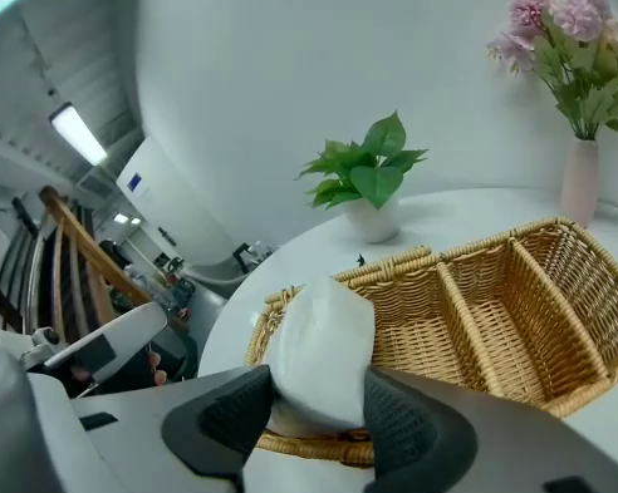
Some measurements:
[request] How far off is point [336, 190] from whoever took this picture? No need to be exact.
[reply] 296 mm, roughly.
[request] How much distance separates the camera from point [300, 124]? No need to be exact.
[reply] Somewhere near 509 mm.
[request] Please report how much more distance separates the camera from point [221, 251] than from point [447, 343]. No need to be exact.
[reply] Estimated 2446 mm.
